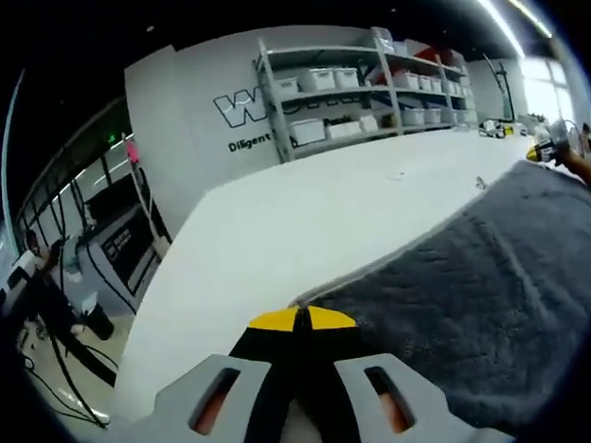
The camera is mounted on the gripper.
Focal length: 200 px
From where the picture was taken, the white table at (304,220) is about 28.7 centimeters away.
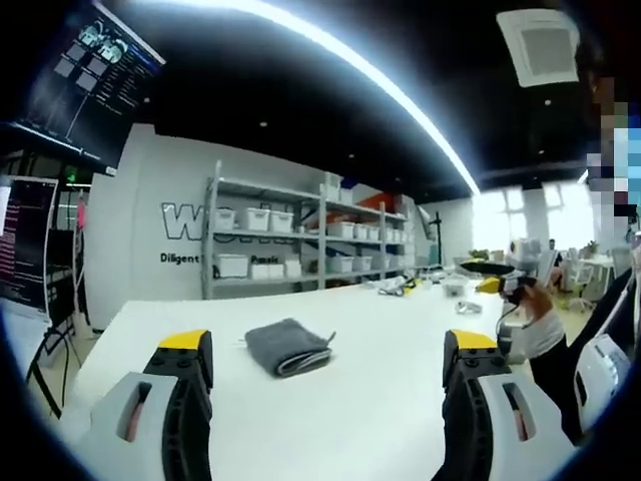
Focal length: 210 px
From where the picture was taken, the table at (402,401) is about 28.0 centimeters away.
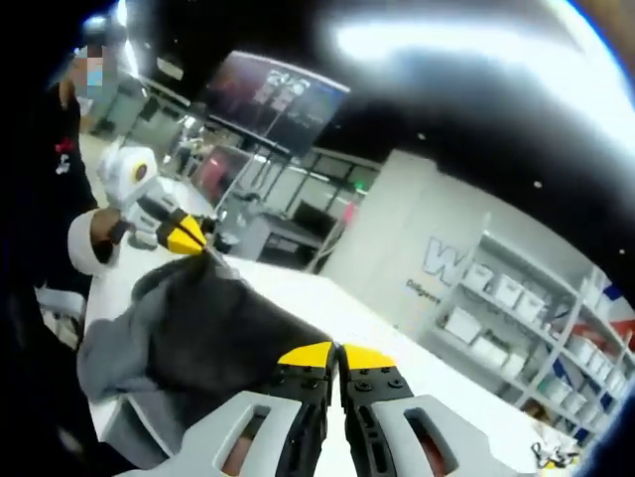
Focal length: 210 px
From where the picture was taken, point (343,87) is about 59.8 centimeters away.
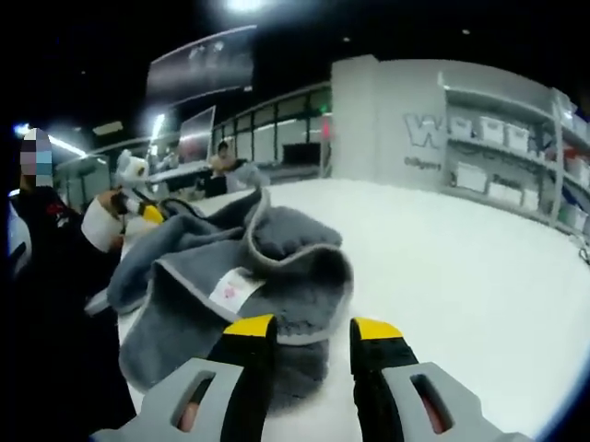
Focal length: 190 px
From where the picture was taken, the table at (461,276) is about 19.8 centimeters away.
